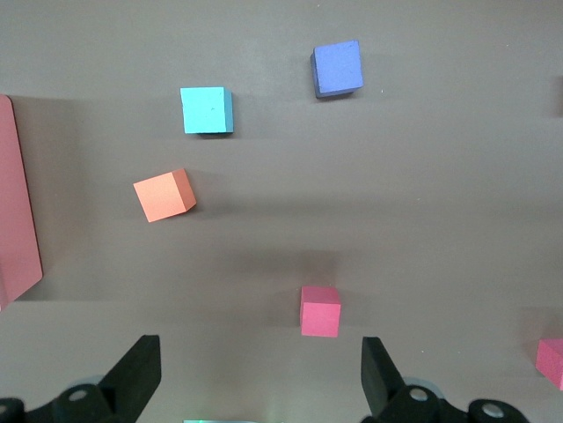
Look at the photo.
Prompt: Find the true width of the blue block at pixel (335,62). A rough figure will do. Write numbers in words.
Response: Six centimetres.

